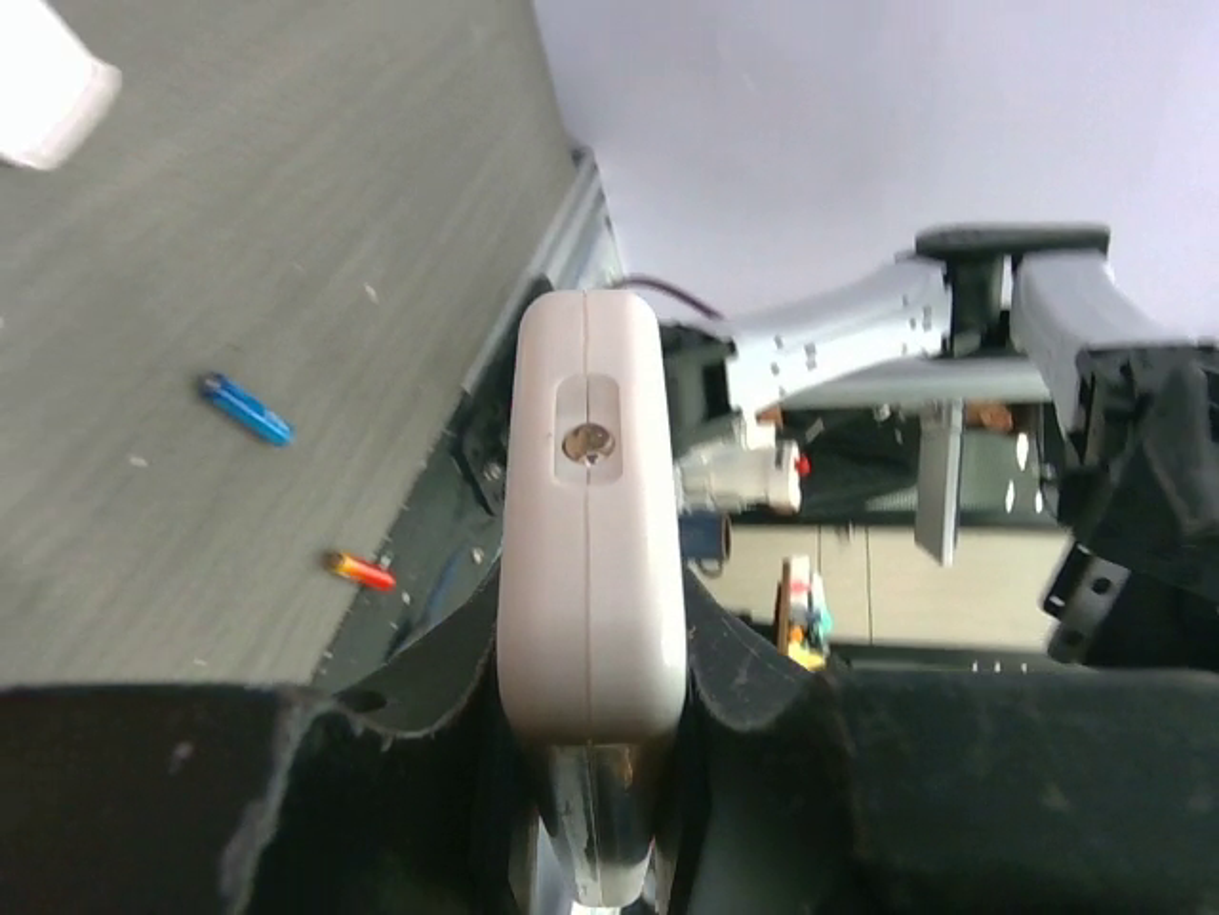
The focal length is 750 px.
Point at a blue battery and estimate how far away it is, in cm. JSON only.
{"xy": [235, 401], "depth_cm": 28.2}
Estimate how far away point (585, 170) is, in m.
0.708
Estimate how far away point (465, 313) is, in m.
0.476
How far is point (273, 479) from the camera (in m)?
0.312
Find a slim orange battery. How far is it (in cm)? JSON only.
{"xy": [349, 567], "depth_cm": 34.4}
